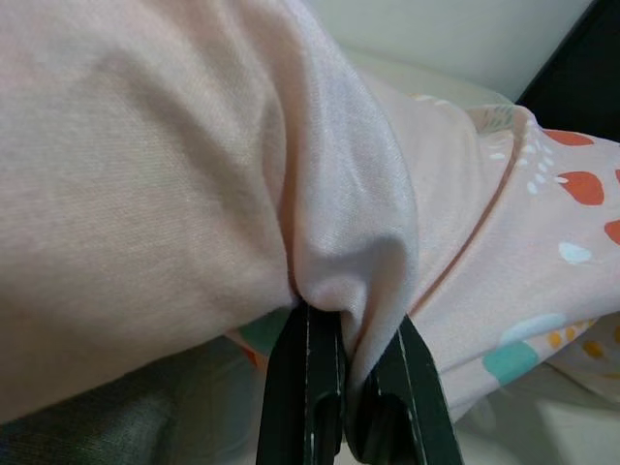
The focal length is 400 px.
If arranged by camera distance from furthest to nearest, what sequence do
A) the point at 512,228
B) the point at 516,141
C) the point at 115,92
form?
the point at 516,141 > the point at 512,228 > the point at 115,92

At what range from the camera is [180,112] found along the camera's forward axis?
0.205ft

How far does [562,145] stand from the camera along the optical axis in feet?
0.665

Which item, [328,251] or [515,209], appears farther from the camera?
[515,209]

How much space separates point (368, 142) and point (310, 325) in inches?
1.41

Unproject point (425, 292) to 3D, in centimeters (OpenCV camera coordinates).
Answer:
(3.1, 1.7, 10.9)

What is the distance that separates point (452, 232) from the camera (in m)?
0.124

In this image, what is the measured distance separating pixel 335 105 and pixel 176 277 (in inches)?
1.55

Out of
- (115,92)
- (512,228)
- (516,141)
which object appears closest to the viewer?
(115,92)

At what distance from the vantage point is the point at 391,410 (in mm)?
70

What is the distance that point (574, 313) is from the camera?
4.98 inches

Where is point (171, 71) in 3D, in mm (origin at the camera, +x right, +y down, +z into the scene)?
(-22, -25, 63)

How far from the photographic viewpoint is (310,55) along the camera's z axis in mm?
65

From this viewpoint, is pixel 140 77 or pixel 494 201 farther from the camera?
pixel 494 201

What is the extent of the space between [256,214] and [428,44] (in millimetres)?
932

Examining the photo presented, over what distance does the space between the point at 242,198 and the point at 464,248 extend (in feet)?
0.266

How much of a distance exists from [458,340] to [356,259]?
0.184 feet

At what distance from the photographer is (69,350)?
64 millimetres

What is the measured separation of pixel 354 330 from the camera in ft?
0.249

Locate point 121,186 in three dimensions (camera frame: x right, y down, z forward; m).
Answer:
(-0.029, -0.006, 0.060)

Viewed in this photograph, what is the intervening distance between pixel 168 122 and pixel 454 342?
0.298 ft

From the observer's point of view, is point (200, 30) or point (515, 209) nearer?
point (200, 30)

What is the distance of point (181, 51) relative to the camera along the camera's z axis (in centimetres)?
6.4
